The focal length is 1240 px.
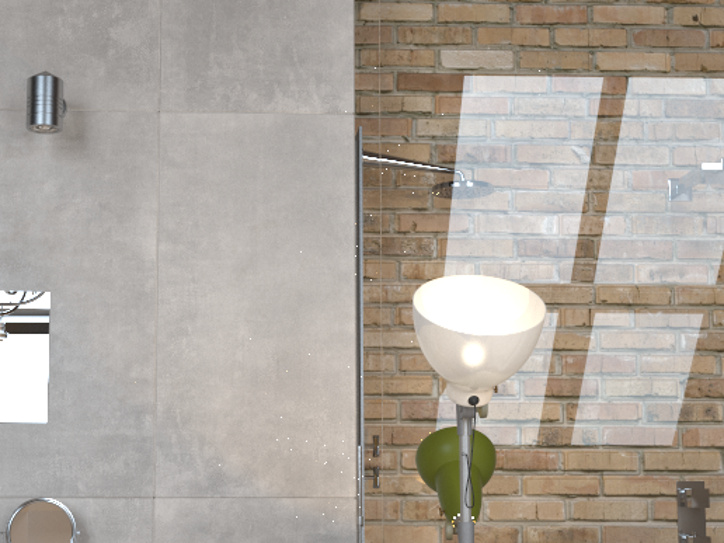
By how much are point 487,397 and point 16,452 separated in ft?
5.15

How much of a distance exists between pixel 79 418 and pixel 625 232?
159 centimetres

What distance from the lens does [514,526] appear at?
294 cm

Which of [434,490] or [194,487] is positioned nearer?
[434,490]

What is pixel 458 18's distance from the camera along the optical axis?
313 centimetres

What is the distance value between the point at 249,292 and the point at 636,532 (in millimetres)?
1290

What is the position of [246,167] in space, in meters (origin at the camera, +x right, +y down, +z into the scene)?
(-0.34, -0.30, 3.66)

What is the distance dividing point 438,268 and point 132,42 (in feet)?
4.20

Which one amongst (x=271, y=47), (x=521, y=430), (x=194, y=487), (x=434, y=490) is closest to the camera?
(x=434, y=490)

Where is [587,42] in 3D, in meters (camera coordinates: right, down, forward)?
(0.55, -0.56, 3.15)

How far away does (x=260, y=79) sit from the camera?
371 centimetres

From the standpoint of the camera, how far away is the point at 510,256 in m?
3.05

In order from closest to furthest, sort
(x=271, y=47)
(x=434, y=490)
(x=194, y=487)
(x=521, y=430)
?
(x=434, y=490), (x=521, y=430), (x=194, y=487), (x=271, y=47)

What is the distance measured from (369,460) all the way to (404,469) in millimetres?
1053

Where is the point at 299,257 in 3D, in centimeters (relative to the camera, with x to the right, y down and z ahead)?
(-18, -4, 364)

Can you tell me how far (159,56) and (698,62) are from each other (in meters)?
1.53

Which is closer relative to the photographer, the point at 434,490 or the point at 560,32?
the point at 434,490

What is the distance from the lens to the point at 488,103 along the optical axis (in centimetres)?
310

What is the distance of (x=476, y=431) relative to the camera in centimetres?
278

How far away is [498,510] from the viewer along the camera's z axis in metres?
2.95

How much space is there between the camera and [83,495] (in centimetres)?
347

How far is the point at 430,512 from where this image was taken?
2.93m

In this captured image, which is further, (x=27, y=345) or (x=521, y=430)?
(x=27, y=345)
